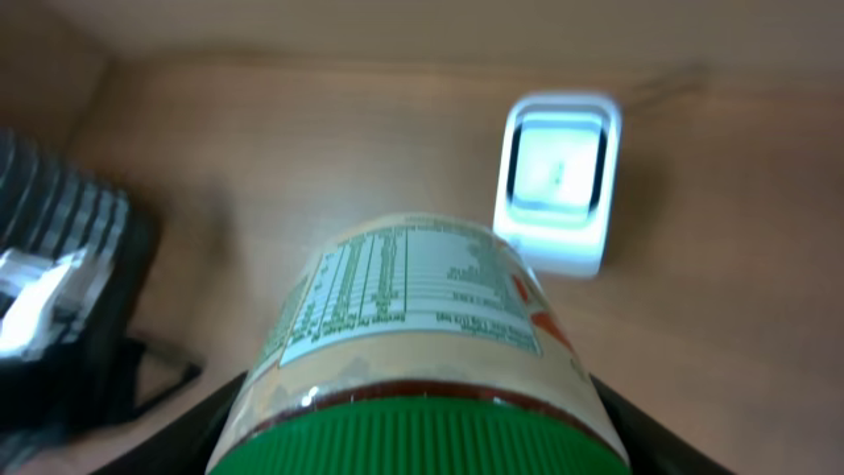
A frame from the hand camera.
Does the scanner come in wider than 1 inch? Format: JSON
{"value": true}
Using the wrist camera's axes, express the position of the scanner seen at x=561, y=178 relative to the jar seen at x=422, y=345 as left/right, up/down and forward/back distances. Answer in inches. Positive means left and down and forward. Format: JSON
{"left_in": -4.5, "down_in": -2.4, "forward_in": 11.0}
